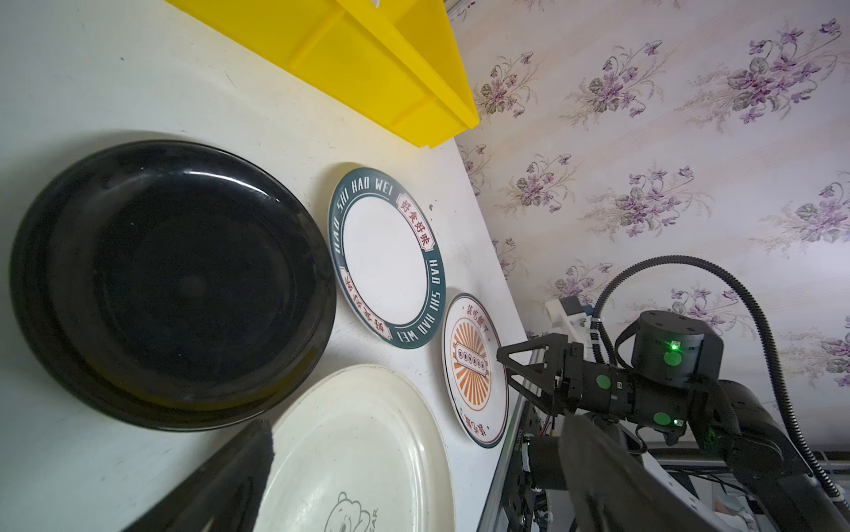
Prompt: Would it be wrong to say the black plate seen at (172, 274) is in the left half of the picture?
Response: no

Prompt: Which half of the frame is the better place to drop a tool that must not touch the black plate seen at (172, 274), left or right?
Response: right

